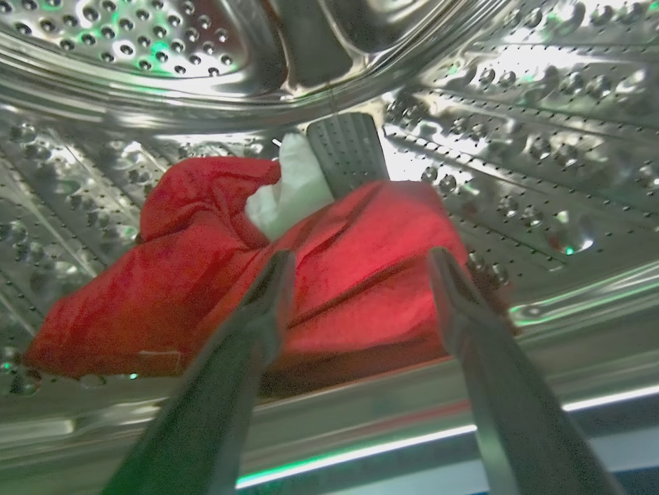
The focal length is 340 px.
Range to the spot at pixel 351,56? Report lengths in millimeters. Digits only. 319
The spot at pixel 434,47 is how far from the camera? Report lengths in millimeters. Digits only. 306
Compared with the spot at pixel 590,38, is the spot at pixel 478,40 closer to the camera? nope
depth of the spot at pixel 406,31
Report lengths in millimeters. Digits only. 305
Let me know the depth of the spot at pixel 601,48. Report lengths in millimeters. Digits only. 223
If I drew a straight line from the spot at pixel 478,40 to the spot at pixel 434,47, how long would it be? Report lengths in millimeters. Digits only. 40
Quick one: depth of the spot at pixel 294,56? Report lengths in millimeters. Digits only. 312
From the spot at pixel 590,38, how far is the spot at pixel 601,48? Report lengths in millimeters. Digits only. 12
